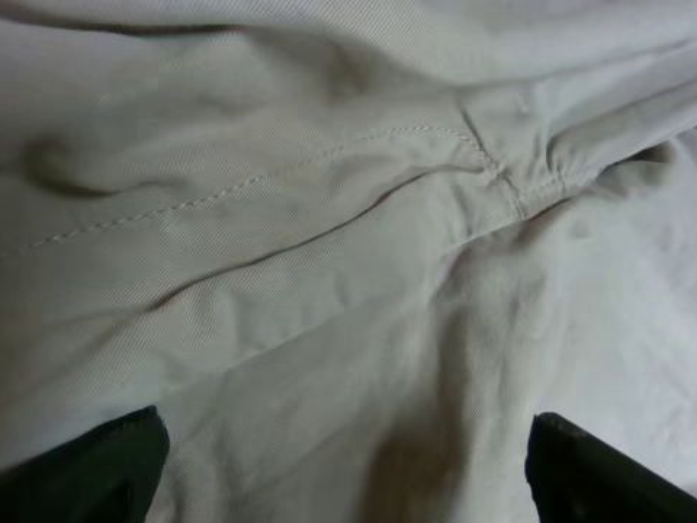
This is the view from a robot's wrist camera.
> Given the wrist camera frame, should the end effector be moved up or down to point directly at the pale cloth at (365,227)?
I'd say up.
> How far must the arm move sideways so the gripper is aligned with the pale cloth?
Probably 0.5 cm to the right.
> How far does the pale cloth lie from the point of view of this shot?
The pale cloth sits about 11.6 cm away.
